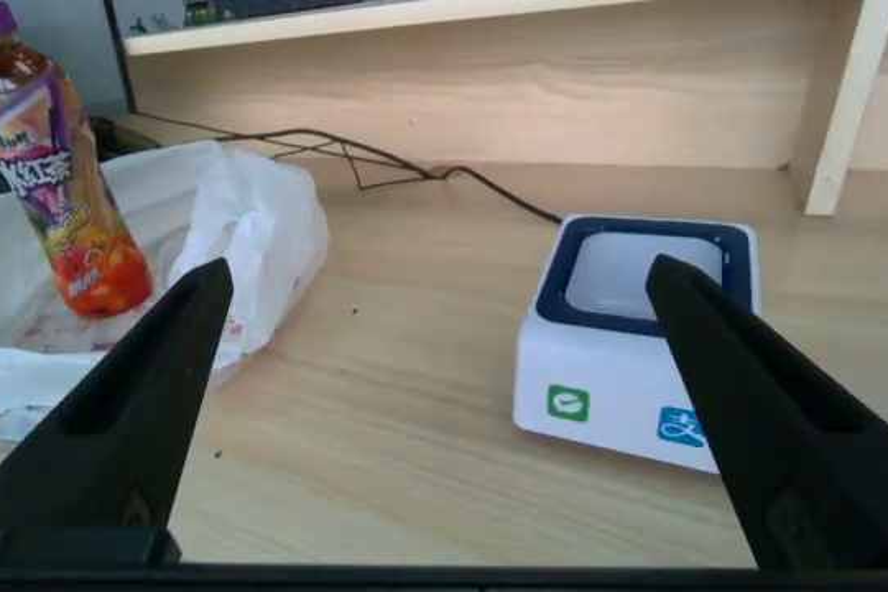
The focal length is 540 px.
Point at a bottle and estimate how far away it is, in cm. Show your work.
Location: (20, 101)
Edges: (5, 177), (90, 132)
Span in the image = √((90 - 5)² + (177 - 132)²) = 96 px
Real span ≈ 6.2 cm
Depth = focal length × real span / span in the image = 540 × 6.2 / 96 = 34.9 cm
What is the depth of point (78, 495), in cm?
6.4
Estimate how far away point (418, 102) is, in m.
0.593
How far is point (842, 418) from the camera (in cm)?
7.6
